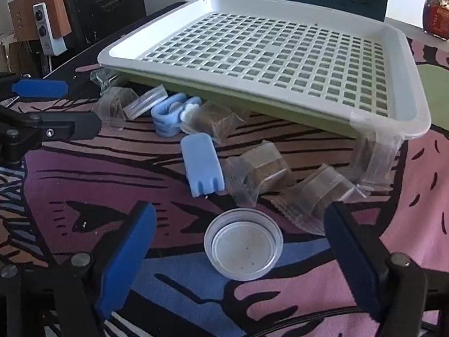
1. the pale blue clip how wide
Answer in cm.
2.0 cm
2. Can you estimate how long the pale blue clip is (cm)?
4.0 cm
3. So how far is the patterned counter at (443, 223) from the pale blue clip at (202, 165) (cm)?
17.0 cm
